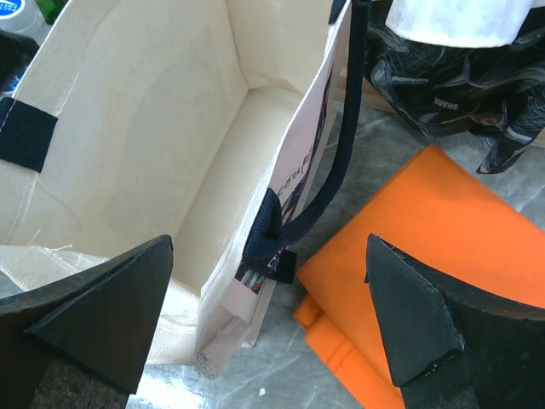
Given the spot at (456, 315) and the spot at (114, 279), the farther one from the lens is the spot at (114, 279).
The spot at (412, 149) appears at a camera distance of 0.467 metres.
Comparing how far the spot at (350, 245) and the spot at (252, 84) are from the camera, the nearer is the spot at (350, 245).
A string stretched from the spot at (252, 84) to the spot at (350, 245) would measure 0.271 metres.
The spot at (421, 196) appears at a camera distance of 0.395 metres.
Measured point to point, the spot at (421, 196) and the spot at (114, 279) are 0.368 metres apart.
The range from the camera to the spot at (257, 319) is 0.381 metres.
